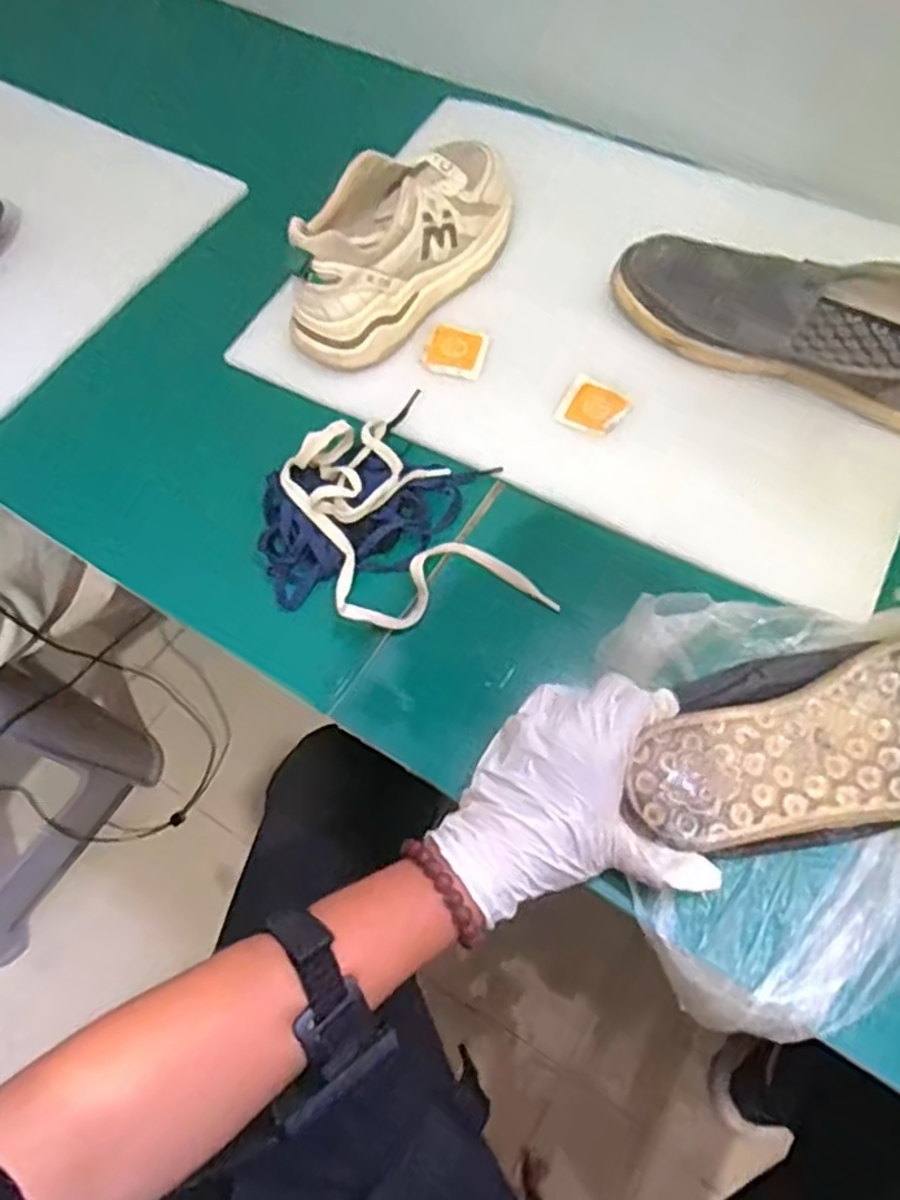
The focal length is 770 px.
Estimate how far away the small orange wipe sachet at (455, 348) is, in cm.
61.1
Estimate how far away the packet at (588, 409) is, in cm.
58.7
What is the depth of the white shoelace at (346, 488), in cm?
52.6
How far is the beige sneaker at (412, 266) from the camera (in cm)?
60.8
